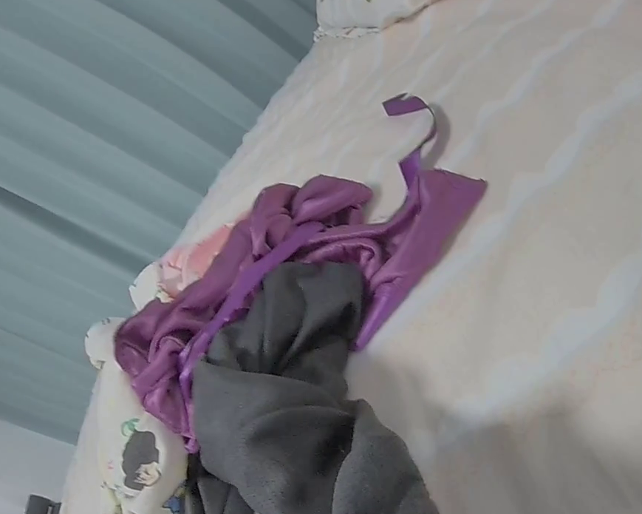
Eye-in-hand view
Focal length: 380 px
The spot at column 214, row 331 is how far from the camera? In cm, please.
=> Around 22.6 centimetres.
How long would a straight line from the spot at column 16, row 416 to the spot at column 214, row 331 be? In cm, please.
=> It's about 292.4 centimetres.
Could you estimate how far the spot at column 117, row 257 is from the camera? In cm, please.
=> I'd estimate 163.6 centimetres.
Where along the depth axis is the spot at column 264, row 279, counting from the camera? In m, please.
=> Depth: 0.238 metres.
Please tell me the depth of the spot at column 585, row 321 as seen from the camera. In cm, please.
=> It's about 12.6 centimetres away.
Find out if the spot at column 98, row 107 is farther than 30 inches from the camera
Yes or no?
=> Yes.
